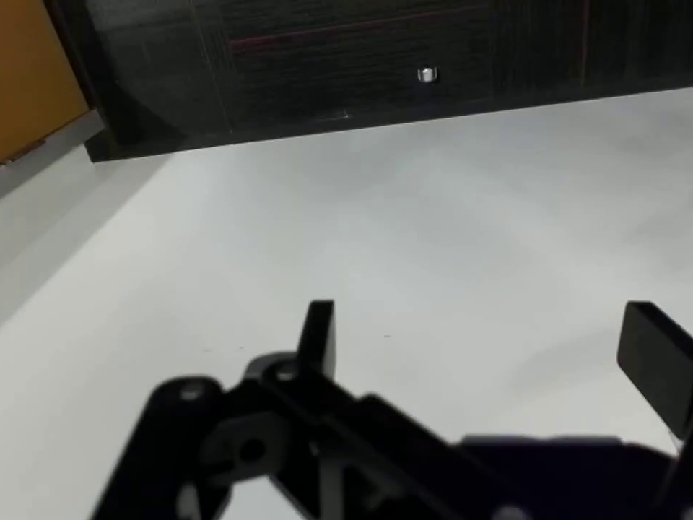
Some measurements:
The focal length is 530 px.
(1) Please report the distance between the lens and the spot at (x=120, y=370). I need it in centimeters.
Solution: approx. 63.1 centimeters
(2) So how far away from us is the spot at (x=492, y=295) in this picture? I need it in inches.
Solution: approx. 24.8 inches
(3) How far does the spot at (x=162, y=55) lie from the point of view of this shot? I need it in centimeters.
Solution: approx. 121.2 centimeters
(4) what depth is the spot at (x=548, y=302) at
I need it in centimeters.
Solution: approx. 60.1 centimeters
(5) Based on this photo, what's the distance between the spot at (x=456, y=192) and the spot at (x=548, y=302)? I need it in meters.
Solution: approx. 0.322 meters
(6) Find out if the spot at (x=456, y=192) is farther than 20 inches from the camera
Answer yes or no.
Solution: yes
